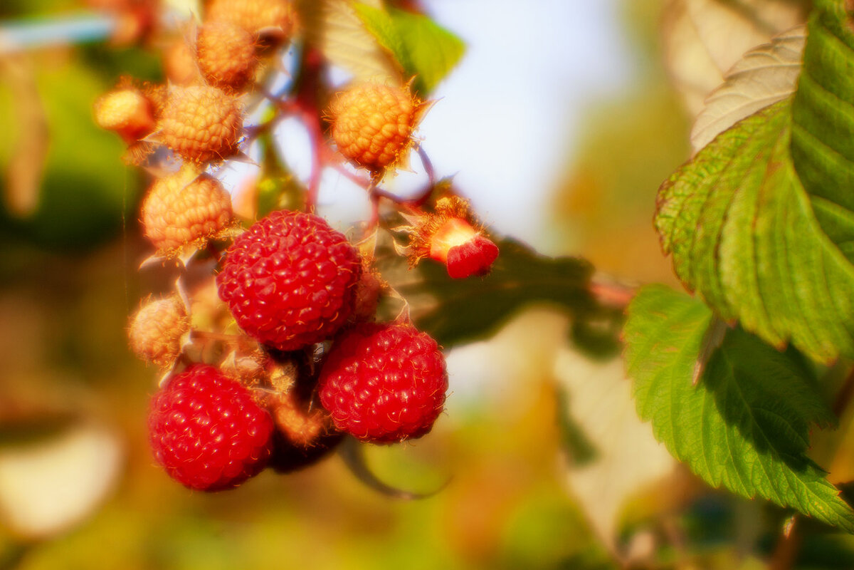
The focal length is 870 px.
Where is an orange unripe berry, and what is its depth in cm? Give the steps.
Position in the image: (374, 124)
Edges: (343, 154), (408, 89)
Span in pixels = √((408 − 343)² + (154 − 89)²) = 92 px
Real span ≈ 1.2 cm
Distance = focal length × real span ÷ span in pixels = 870 × 1.2 ÷ 92 = 11.3 cm
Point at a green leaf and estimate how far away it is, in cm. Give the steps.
Position in the image: (490, 291)
Edges: (405, 297), (589, 281)
Span in pixels = √((589 − 405)² + (297 − 281)²) = 185 px
Real span ≈ 3.1 cm
Distance = focal length × real span ÷ span in pixels = 870 × 3.1 ÷ 185 = 14.6 cm
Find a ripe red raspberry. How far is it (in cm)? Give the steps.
Position in the image: (290, 281)
Edges: (230, 308), (356, 251)
Span in pixels = √((356 − 230)² + (308 − 251)²) = 138 px
Real span ≈ 1.7 cm
Distance = focal length × real span ÷ span in pixels = 870 × 1.7 ÷ 138 = 10.7 cm
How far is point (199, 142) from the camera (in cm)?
11.2
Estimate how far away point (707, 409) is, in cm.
11.8
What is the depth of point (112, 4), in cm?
18.4
